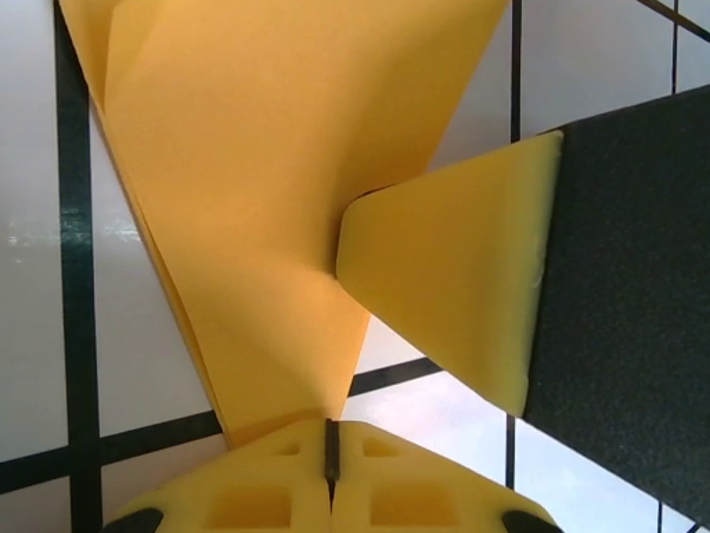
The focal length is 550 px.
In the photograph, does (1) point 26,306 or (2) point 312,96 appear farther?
(2) point 312,96

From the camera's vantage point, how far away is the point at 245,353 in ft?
0.28

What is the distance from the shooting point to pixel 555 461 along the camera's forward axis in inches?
6.13

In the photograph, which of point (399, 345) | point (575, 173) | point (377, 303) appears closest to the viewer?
point (575, 173)

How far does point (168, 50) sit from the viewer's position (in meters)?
0.07

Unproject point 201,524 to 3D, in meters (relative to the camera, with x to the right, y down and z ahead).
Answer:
(-0.018, 0.030, 0.064)

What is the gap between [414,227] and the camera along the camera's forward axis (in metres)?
0.08

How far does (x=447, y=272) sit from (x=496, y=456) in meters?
0.08

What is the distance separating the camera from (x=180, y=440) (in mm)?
80

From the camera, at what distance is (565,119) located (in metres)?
0.15

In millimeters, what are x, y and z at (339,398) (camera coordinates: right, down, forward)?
(-3, 24, 99)

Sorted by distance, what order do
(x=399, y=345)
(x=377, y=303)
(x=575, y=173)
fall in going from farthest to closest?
(x=399, y=345) → (x=377, y=303) → (x=575, y=173)

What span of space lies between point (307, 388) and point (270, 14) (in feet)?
0.20

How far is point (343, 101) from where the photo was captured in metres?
0.09

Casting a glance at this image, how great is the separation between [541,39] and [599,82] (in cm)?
3.3

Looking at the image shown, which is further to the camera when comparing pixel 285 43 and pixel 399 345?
pixel 399 345

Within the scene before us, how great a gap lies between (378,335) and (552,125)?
7.9 cm

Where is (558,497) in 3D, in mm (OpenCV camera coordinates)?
(57, 65, 158)

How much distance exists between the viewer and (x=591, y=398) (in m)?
0.06

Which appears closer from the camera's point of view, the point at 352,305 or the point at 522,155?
the point at 522,155

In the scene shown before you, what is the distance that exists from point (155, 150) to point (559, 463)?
0.14 m

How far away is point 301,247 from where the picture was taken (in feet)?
0.30

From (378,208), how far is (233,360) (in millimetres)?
33
